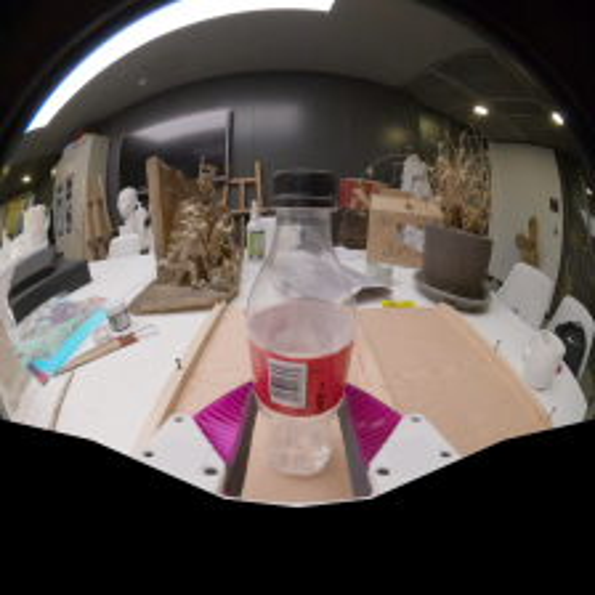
Relative to the camera, the potted plant at pixel (458, 245) sits at a depth of 463 millimeters.
Relative to the camera, the red label at pixel (298, 370) sits at a depth of 99 millimeters.
Relative to the camera, the pale wooden tabletop at pixel (452, 373) sits at a depth of 298 millimeters.
Relative to the camera, the surface at (405, 410) sits at a depth of 247 millimeters.
Relative to the camera, the surface at (213, 118) sits at a depth of 1787 millimeters.
Relative to the camera, the surface at (163, 229) sits at a depth of 533 millimeters.
The photo places the surface at (261, 155) at a depth of 2091 millimeters.
